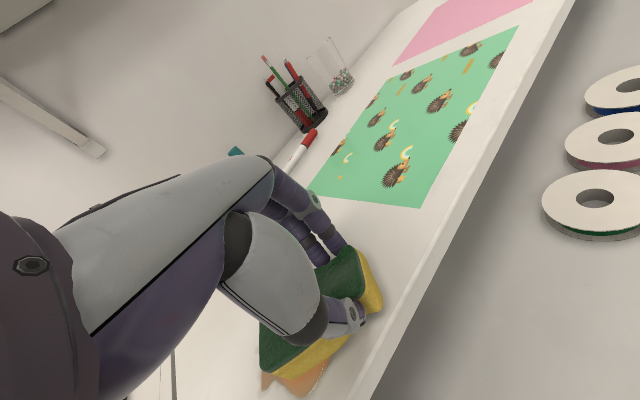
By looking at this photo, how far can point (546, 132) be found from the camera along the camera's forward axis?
34.7 cm

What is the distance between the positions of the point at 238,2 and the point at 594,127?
660 millimetres

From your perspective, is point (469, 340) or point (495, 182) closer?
point (469, 340)

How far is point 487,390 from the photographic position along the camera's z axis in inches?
8.64

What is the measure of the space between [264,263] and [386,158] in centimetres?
23.6

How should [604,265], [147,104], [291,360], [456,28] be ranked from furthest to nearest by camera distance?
[147,104], [456,28], [604,265], [291,360]

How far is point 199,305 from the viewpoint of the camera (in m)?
0.062

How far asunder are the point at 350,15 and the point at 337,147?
0.529 m

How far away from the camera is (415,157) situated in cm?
24.9

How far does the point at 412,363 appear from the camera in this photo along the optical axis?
0.270 meters

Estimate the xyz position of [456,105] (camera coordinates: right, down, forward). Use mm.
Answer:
(151, -104, 261)

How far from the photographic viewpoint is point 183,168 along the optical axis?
1.633ft

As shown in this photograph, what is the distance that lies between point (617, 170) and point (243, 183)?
1.227 feet

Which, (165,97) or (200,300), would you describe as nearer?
(200,300)

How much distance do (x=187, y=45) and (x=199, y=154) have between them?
216 mm

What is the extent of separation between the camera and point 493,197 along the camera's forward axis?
33.5 centimetres

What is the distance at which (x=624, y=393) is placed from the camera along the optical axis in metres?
0.175

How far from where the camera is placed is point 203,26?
1.601 feet

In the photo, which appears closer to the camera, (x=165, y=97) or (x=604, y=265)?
(x=604, y=265)

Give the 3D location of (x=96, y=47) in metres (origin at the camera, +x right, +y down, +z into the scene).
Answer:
(-0.385, -0.263, 0.407)

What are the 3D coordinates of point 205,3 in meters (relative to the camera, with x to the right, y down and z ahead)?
(-0.235, -0.403, 0.485)

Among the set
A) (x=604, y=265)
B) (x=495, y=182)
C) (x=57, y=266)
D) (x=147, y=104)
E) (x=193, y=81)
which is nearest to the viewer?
(x=57, y=266)
